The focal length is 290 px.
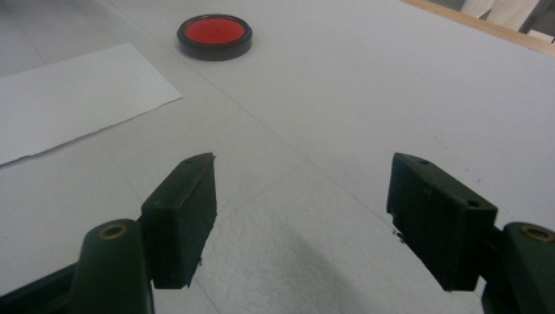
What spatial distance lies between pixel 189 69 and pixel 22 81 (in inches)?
4.91

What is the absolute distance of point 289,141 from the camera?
0.191m

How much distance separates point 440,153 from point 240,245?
0.476 ft

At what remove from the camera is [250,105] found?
0.214 metres

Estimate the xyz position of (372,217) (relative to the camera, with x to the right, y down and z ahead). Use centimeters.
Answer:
(5.2, 3.4, 15.6)

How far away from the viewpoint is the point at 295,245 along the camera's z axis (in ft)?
0.470

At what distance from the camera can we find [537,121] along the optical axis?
22.0 centimetres

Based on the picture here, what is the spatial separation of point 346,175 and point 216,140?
0.087m

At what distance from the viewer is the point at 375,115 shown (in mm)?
214

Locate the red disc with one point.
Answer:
[215, 34]

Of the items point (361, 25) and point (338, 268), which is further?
point (361, 25)

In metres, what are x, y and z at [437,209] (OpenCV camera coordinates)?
(0.042, 0.014, 0.074)

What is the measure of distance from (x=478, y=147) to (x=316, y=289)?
15.6cm

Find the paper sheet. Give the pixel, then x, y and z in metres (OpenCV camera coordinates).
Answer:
(72, 98), at (-0.151, -0.043, 0.208)

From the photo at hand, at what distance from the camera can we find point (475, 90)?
243 mm

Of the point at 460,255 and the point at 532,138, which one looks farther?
the point at 532,138

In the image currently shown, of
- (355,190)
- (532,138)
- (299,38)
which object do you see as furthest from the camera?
(299,38)

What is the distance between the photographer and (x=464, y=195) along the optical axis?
0.071m

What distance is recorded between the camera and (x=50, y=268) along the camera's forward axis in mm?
130
